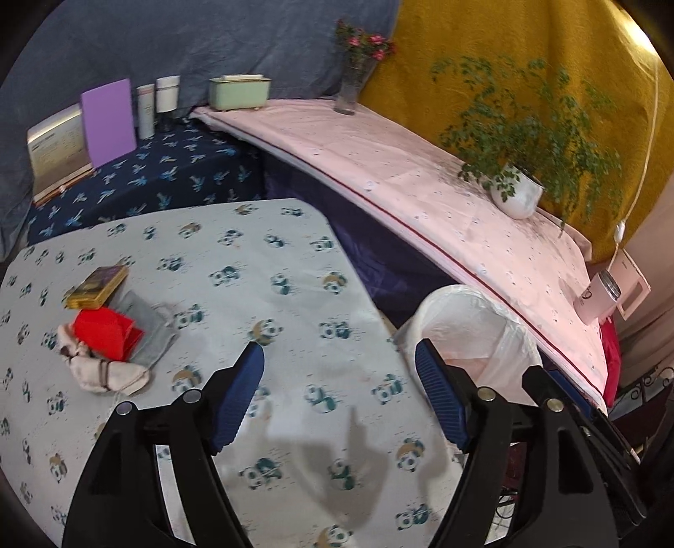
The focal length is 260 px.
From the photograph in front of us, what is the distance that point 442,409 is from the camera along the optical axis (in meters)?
0.08

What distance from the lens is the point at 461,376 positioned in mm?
85

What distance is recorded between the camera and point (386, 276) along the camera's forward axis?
724 mm

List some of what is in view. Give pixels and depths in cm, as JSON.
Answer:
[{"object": "grey cloth", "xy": [150, 333], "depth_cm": 21.8}]

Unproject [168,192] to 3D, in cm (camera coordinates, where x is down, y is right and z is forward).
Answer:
(-20.1, -41.8, 51.9)

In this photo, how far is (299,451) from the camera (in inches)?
7.53

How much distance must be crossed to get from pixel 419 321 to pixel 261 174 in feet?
2.20

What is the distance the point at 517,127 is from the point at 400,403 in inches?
28.54

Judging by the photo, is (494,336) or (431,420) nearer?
(431,420)

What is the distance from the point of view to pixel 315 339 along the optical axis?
276mm

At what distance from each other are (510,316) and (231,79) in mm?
944

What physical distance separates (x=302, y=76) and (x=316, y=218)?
0.89 metres

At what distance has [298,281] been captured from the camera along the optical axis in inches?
12.87

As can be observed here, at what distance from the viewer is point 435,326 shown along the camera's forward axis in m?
0.44

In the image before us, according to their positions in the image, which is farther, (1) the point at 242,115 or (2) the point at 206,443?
(1) the point at 242,115

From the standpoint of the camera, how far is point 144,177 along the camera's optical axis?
0.46m

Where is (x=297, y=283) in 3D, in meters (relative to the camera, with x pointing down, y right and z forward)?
(0.012, -0.051, 0.325)

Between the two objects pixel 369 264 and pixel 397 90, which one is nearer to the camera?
pixel 369 264
